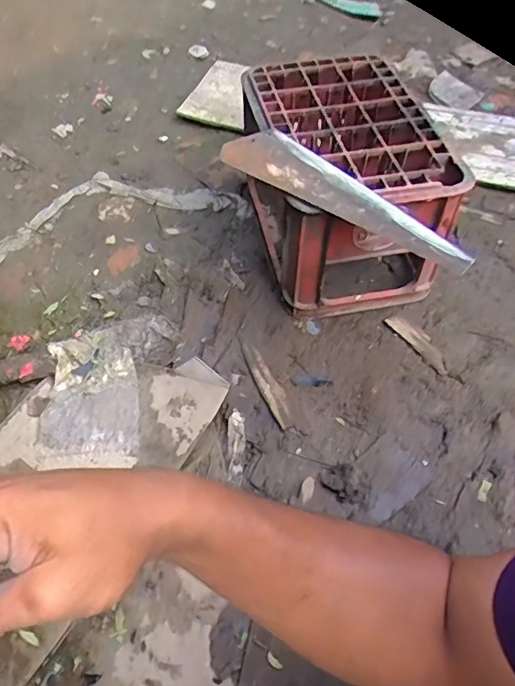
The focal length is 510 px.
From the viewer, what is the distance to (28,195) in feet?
3.52

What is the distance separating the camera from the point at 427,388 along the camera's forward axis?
0.81 m

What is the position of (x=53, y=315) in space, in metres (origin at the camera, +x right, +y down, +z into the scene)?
(-0.361, -0.049, 0.903)

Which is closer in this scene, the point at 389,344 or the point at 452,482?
the point at 452,482

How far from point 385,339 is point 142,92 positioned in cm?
93.9

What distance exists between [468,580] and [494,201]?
2.930 feet

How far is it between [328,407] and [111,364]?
0.36 meters

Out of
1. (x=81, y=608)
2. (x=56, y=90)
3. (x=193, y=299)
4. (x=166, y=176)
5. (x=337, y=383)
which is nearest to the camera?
(x=81, y=608)

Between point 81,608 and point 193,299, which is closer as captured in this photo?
point 81,608

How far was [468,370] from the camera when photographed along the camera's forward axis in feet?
2.71

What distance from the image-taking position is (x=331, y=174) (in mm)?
732

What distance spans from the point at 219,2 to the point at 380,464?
1.54 meters

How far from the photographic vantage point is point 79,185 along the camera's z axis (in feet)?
3.58

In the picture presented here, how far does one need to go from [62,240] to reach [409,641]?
0.92 metres

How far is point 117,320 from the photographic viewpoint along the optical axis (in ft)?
2.94

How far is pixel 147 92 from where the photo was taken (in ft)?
4.34

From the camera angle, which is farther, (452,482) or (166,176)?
(166,176)

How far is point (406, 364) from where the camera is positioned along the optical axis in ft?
2.75

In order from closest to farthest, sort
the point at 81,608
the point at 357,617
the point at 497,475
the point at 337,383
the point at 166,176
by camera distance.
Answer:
the point at 81,608 → the point at 357,617 → the point at 497,475 → the point at 337,383 → the point at 166,176

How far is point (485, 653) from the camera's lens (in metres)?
0.32

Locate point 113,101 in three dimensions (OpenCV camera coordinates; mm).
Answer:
(-360, -604, 1279)

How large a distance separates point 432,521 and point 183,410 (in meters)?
0.39

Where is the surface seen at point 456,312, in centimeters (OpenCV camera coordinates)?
(35.0, -5.3, 89.9)
